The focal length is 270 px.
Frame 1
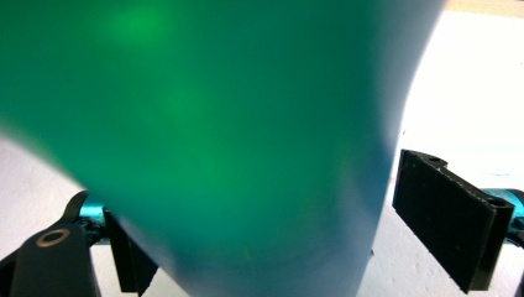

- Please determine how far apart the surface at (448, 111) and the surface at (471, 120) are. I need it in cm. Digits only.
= 1.5
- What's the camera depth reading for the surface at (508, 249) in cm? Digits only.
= 13.5
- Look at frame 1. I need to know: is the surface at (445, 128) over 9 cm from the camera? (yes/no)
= yes
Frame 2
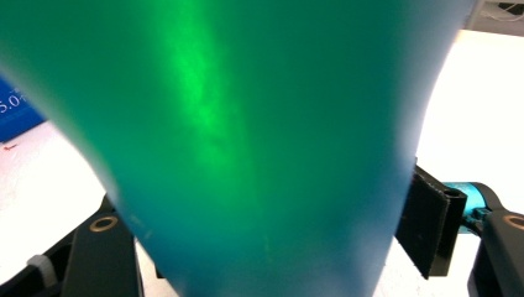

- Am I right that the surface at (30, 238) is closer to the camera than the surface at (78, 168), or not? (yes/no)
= yes
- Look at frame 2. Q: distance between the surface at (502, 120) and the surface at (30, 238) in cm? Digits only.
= 34.8
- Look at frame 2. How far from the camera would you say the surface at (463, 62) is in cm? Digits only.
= 26.5
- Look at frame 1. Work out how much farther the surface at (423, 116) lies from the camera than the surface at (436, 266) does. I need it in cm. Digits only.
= 6.3
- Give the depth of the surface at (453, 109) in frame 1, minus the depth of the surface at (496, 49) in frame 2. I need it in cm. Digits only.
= -8.0
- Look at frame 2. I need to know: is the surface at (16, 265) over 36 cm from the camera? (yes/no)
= no
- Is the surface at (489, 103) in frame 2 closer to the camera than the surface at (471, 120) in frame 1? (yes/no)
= no
